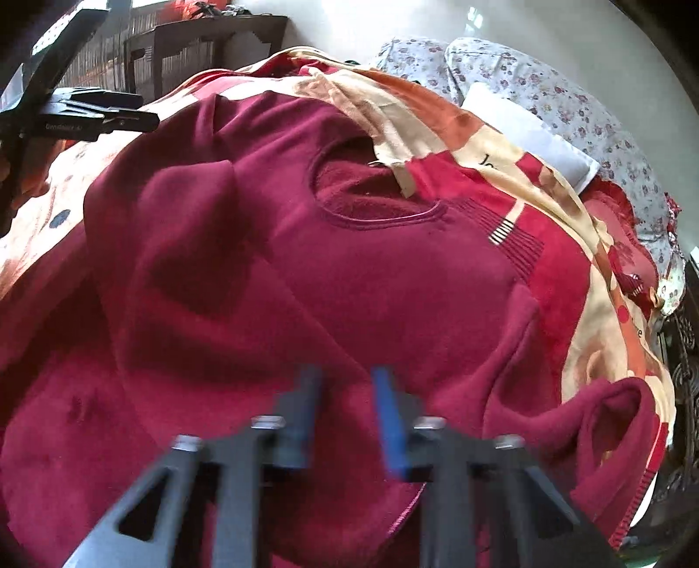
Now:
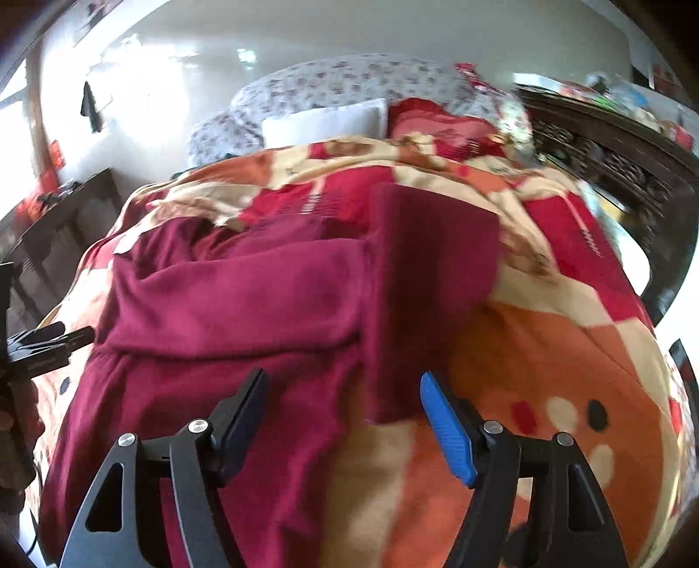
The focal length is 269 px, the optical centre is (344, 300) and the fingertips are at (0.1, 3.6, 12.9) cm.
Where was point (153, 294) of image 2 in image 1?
[219, 191]
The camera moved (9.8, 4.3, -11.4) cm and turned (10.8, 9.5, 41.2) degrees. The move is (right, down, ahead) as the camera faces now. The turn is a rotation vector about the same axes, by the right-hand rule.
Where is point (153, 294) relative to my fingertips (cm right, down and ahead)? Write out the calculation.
Same point in image 1: (219, 191)
Lens distortion: noticeable, but triangulation still works here
With the camera's turn undone = (219, 191) rotated by (-10.8, -9.5, -41.2) degrees = (139, 366)
Shift in y = 366 − 294 = 72 px
Pixels from centre = 366 − 300 = 66 px
Depth = (focal length × move down − pixels from centre × move ahead) ÷ shift = (269 × 4.3 − 66 × (-11.4)) ÷ 72 = (1156.7 − (-752.4)) ÷ 72 = 1909.1 ÷ 72 = 26.5 cm
Right of the camera ≈ -23.1 cm
Down from the camera ≈ -0.8 cm
From the fingertips = (right, down, depth) − fingertips = (-23.1, -0.8, 26.5) − (0.1, 3.6, 12.9) = (-23.2, -4.4, 13.6) cm
Would closing now pinch that exact spot? no
